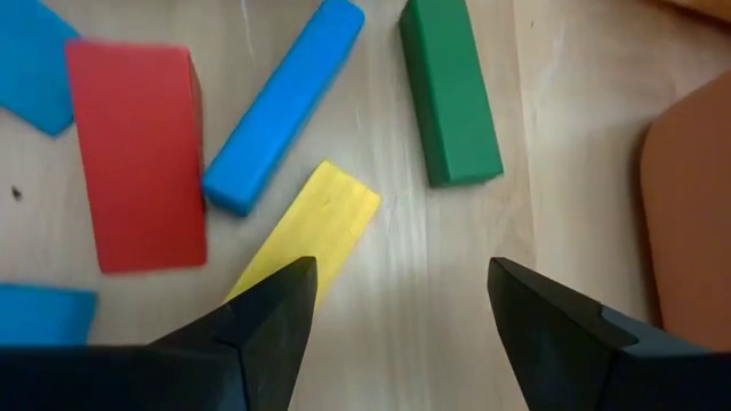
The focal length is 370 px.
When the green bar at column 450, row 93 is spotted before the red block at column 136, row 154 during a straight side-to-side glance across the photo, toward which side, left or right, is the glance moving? left
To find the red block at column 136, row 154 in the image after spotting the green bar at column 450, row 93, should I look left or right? left
